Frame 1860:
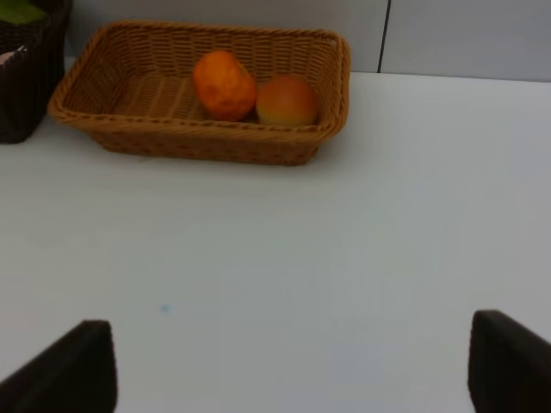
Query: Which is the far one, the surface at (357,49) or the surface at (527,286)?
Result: The surface at (357,49), by depth.
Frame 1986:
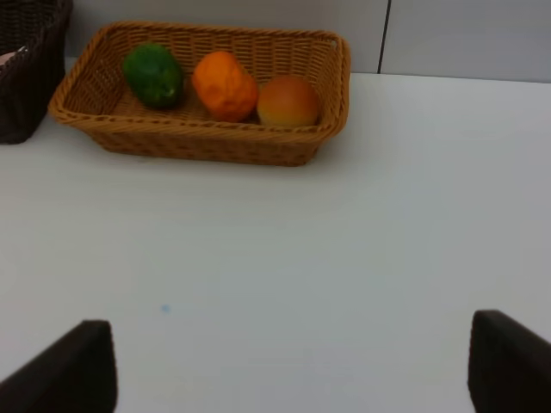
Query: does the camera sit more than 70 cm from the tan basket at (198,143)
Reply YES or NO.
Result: NO
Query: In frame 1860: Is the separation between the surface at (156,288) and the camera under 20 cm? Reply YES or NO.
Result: NO
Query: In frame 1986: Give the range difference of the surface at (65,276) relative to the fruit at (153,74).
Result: That's about -11.6 cm.
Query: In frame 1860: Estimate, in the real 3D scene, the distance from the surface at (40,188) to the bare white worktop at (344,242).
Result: Around 28.5 cm, point to point.
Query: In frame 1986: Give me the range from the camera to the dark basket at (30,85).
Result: Estimated at 51.6 cm.
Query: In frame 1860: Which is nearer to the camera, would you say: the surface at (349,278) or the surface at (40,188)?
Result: The surface at (349,278) is closer.
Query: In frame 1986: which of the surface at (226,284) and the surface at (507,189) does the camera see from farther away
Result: I think the surface at (507,189).
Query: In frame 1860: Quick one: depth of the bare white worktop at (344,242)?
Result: Its depth is about 43.4 cm.
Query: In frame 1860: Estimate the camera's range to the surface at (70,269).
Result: The depth is 42.1 cm.
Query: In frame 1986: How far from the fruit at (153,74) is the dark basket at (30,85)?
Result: Around 11.9 cm, point to point.
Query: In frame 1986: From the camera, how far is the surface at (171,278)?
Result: That's 41.3 cm.
